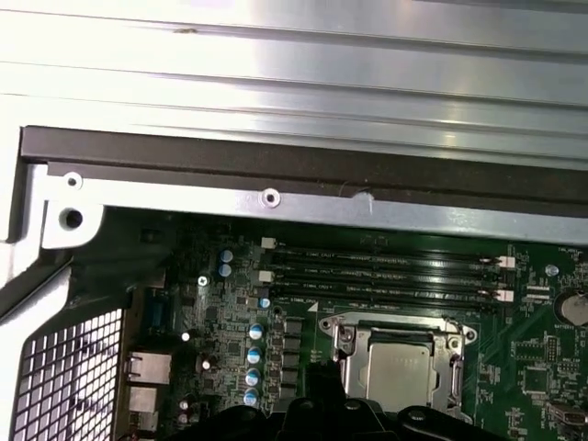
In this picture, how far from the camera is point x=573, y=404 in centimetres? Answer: 23.4cm
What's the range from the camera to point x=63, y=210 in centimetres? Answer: 9.2cm
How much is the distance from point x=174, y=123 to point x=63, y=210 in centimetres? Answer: 19.2cm
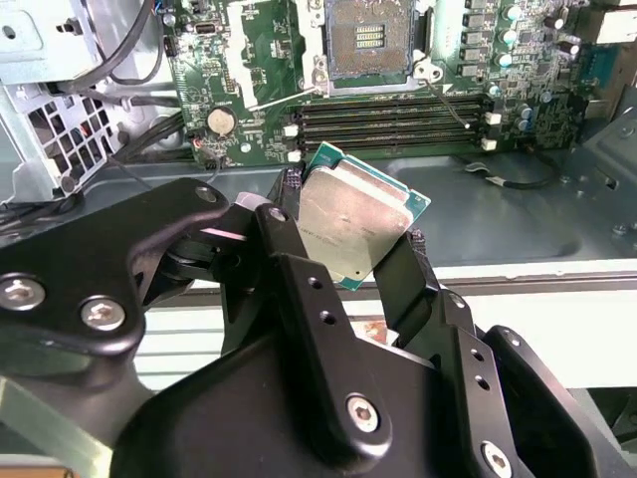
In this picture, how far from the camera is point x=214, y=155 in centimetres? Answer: 31.8cm
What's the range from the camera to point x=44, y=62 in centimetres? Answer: 20.4cm
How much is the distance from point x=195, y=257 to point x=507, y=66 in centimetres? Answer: 26.8cm
